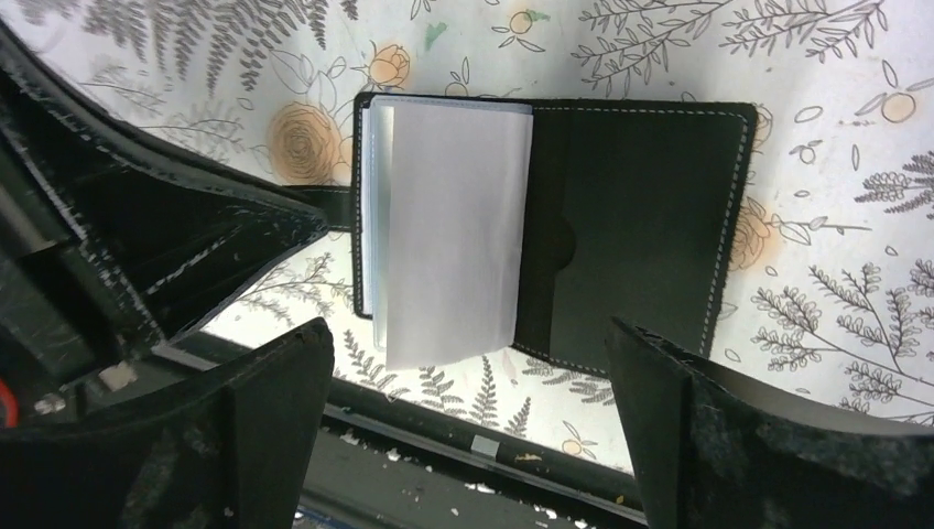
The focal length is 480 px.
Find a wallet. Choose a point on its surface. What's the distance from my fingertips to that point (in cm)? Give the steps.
Where the fingertips would meet: pixel (469, 328), depth: about 14.9 cm
Wallet: pixel (633, 179), depth: about 16.6 cm
Ahead = object depth - fingertip depth = 16.6 - 14.9 = 1.7 cm
Right of the fingertips: about 5.7 cm
Down from the fingertips: about -5.0 cm
Distance = sqrt(ahead^2 + right^2 + down^2) = sqrt(1.7^2 + 5.7^2 + (-5.0)^2) = 7.8 cm
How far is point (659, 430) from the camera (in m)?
0.11
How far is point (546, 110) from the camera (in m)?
0.18
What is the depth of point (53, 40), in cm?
24.9
